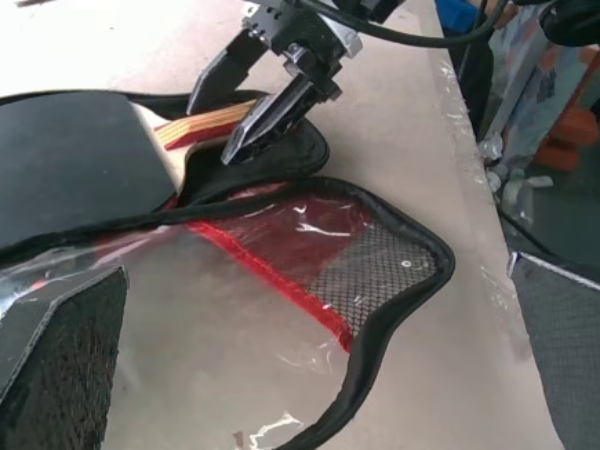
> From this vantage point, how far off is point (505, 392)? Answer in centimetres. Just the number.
28
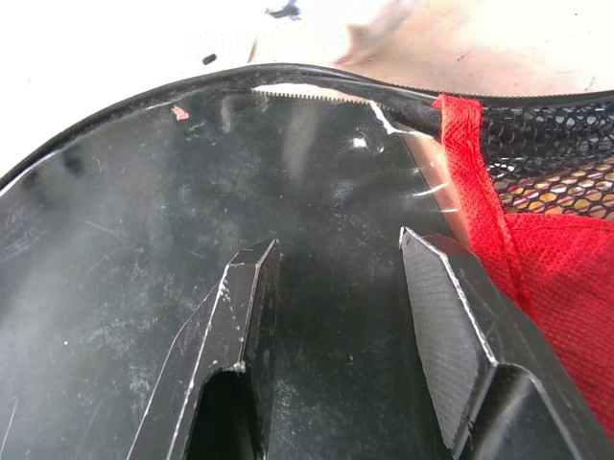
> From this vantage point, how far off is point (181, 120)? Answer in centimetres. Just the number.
13
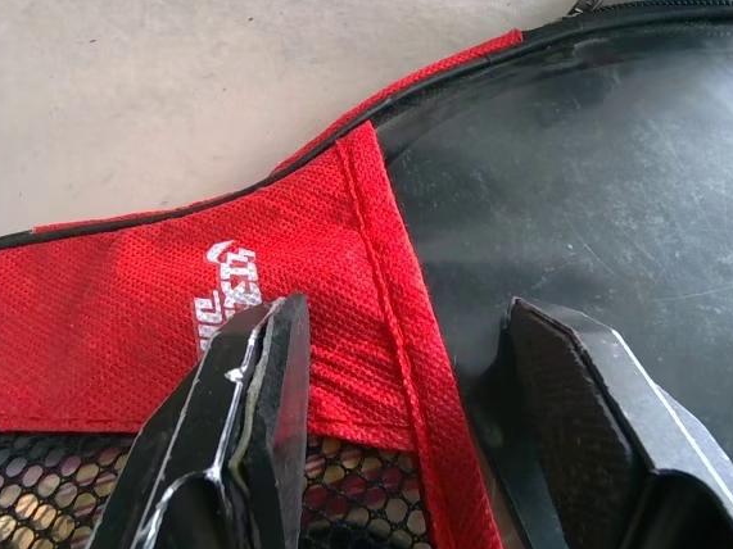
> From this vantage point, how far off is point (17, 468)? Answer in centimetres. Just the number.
10
